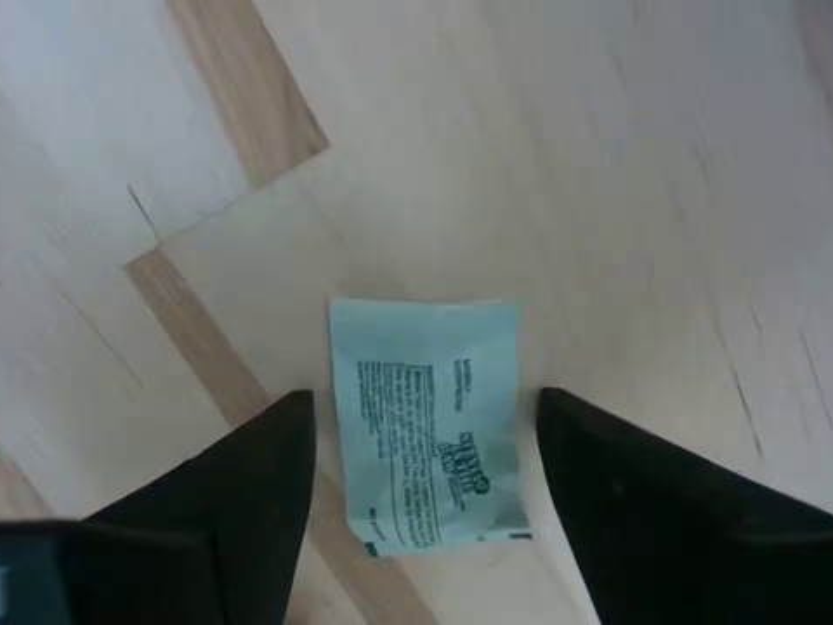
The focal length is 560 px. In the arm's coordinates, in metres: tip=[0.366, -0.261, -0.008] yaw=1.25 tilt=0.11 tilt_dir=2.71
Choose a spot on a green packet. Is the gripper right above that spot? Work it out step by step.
Green packet: pixel (424, 355)
Spot straight below the gripper: (432, 417)
Gap right in the picture ≈ -0.003 m
Gap up in the picture ≈ 0.017 m
Picture right, in the arm's axes = (cos(yaw), sin(yaw)) = (cos(1.25), sin(1.25)) = (0.315, 0.949)
Picture up, in the arm's axes = (-sin(yaw), cos(yaw)) = (-0.949, 0.315)
Move = gap right × picture right + gap up × picture up = -0.003 × (0.315, 0.949) + 0.017 × (-0.949, 0.315) = (-0.017, 0.003) m
Target = tip + move = (0.366, -0.261) + (-0.017, 0.003) = (0.349, -0.258) m
Length of the move = √((-0.017)² + 0.003²) = 0.017 m
Lined up (within 0.02 m)? 0.017 < 0.02, so yes
